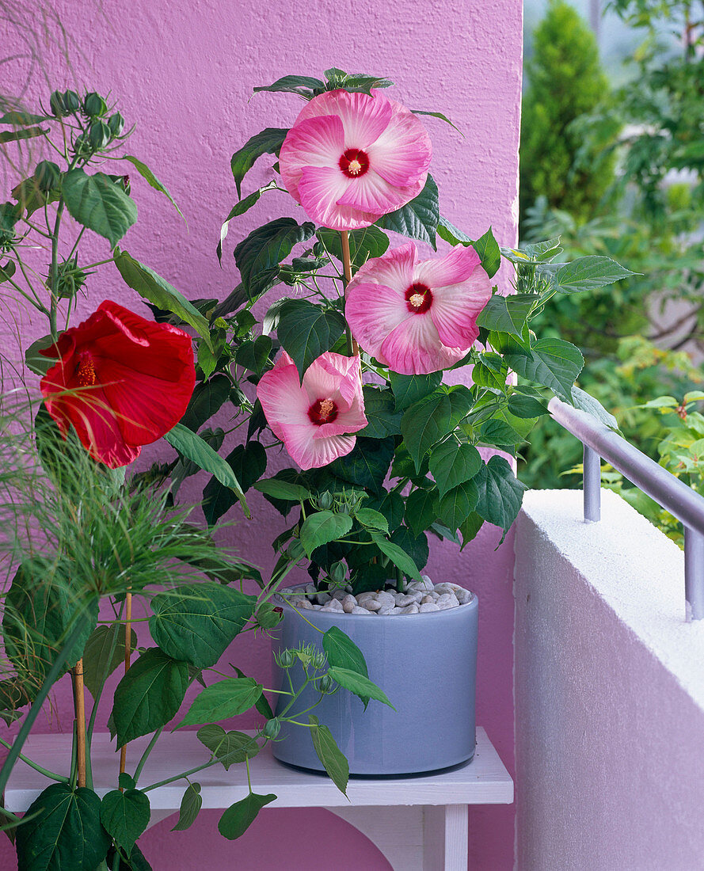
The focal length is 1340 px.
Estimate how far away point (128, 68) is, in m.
2.025
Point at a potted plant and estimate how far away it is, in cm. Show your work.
Pixel: (379, 414)
Edges: (368, 79), (394, 769)
Span in pixels = √((394 - 368)² + (769 - 79)²) = 690 px
Physical span ≈ 90.5 cm
Distance from the camera = focal length × physical span / span in pixels = 1340 × 90.5 / 690 = 175.8 cm
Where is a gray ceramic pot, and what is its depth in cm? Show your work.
Pixel: (408, 682)
Edges: (283, 705), (476, 676)
Span in pixels = √((476 - 283)² + (705 - 676)²) = 195 px
Physical span ≈ 26.2 cm
Distance from the camera = focal length × physical span / span in pixels = 1340 × 26.2 / 195 = 180.0 cm
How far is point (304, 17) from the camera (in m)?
2.037
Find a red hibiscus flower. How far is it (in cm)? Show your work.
Pixel: (119, 382)
Edges: (63, 435), (168, 325)
Span in pixels = √((168 - 63)² + (435 - 325)²) = 152 px
Physical span ≈ 16.9 cm
Distance from the camera = focal length × physical span / span in pixels = 1340 × 16.9 / 152 = 149.0 cm
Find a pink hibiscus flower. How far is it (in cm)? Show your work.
Pixel: (354, 158)
Edges: (283, 174), (428, 142)
Span in pixels = √((428 - 283)² + (174 - 142)²) = 148 px
Physical span ≈ 18.5 cm
Distance from the camera = focal length × physical span / span in pixels = 1340 × 18.5 / 148 = 167.5 cm
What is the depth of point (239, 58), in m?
2.034
